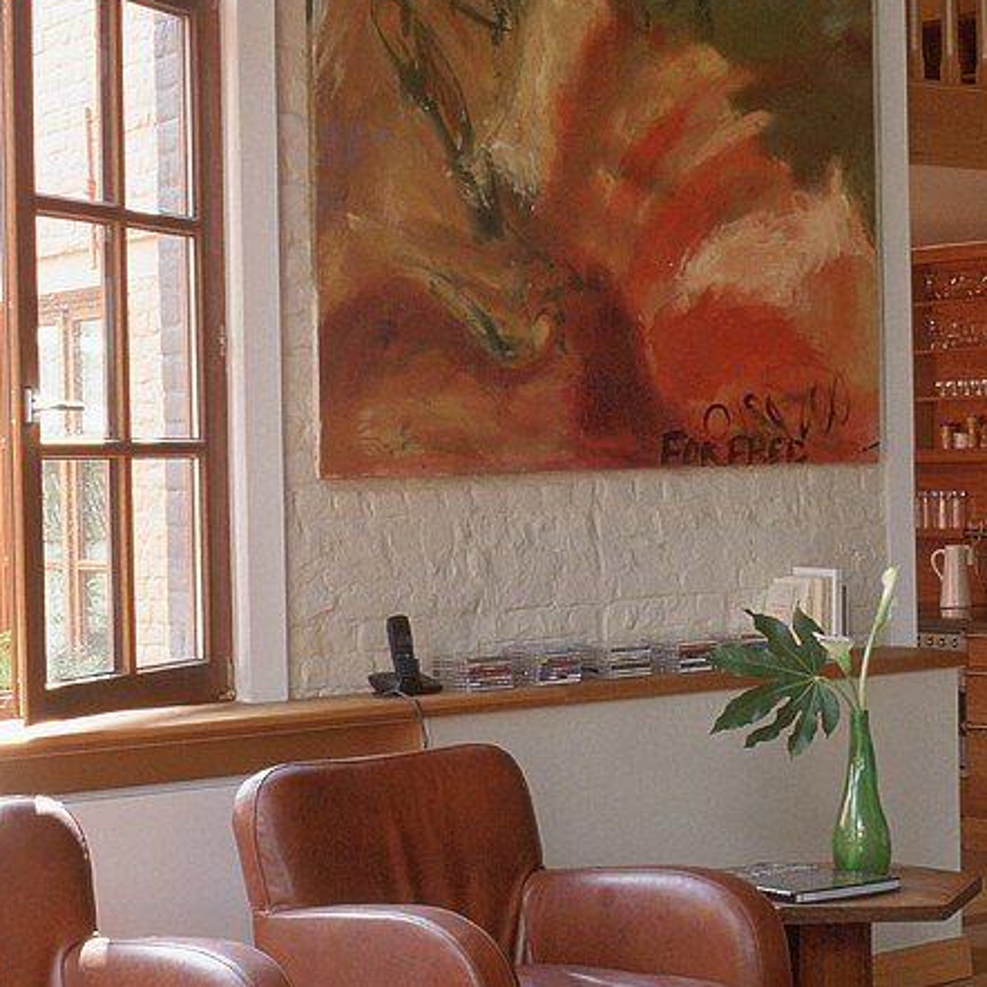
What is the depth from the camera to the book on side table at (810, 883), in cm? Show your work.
Edge pixels: (738, 876), (900, 878)
Physical span across the line of sight ≈ 36.5 cm
Apparent span = sqrt((900 - 738)^2 + (878 - 876)^2) = 162 px
Focal length ≈ 2390 px
Distance = focal length * physical span / apparent span = 2390 * 36.5 / 162 = 538.5 cm
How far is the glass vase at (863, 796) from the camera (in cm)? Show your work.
Edge pixels: (862, 707), (861, 883)
Physical span across the line of sight ≈ 40.8 cm
Apparent span = sqrt((862 - 861)^2 + (883 - 707)^2) = 176 px
Distance = focal length * physical span / apparent span = 2390 * 40.8 / 176 = 554.0 cm
